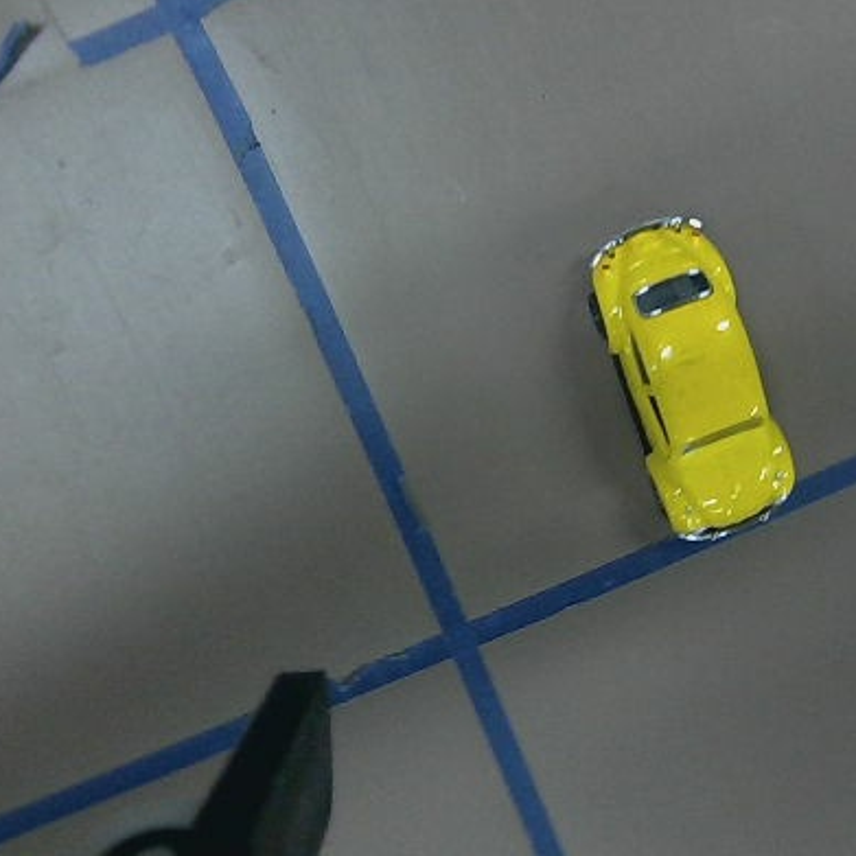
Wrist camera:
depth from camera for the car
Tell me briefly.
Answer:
33.1 centimetres.
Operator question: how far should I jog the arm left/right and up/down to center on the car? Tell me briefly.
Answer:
2.4 centimetres to the right and 4.7 centimetres up should do it.
